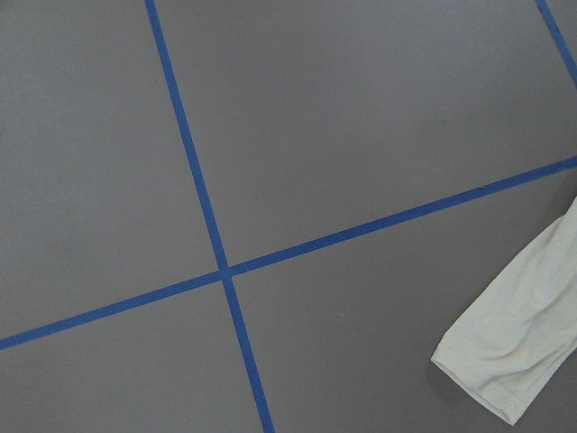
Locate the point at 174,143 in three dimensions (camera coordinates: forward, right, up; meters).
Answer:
(0.440, -0.120, 0.079)

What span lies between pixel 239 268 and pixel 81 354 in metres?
0.17

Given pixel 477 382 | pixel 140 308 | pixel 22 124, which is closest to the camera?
pixel 477 382

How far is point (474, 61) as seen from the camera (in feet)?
1.43

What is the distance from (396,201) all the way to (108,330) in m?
0.31

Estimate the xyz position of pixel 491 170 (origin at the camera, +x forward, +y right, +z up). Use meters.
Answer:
(0.416, 0.201, 0.049)

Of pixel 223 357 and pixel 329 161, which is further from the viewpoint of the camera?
pixel 329 161

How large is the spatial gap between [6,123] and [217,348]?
336 millimetres

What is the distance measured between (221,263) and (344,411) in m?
0.18

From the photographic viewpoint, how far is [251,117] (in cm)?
44.0

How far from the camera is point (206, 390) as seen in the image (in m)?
0.40

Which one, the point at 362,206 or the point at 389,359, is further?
the point at 362,206

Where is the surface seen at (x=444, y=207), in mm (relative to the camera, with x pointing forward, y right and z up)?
(412, 153, 11)

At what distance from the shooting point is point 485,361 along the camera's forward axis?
0.38 metres

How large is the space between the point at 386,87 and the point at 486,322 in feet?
0.82

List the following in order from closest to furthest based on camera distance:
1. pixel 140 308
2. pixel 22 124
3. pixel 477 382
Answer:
pixel 477 382 → pixel 140 308 → pixel 22 124

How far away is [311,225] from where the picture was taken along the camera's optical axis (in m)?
0.42

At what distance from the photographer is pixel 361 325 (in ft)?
1.31

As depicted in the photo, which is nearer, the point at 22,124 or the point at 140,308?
the point at 140,308

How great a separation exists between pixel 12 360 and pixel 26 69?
31.2 centimetres

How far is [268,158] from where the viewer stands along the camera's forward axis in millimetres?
432

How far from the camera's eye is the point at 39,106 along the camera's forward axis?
45.7cm

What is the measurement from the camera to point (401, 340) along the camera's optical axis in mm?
394
